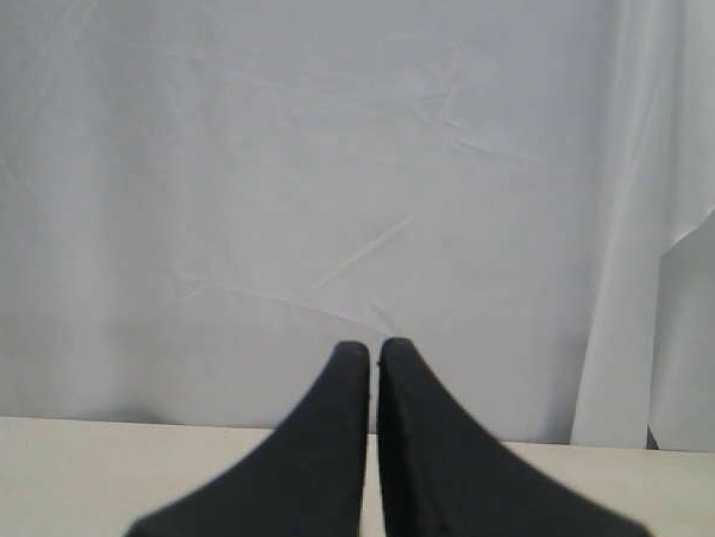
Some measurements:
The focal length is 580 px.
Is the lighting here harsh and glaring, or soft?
The lighting is soft and rather dim, without any harsh glare.
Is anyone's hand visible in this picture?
No, there are no hands in the picture.
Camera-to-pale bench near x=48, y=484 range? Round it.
0.61 m
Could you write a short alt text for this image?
Two dark gripper fingers point over a bare pale surface with a creased whitish sheet hanging behind it.
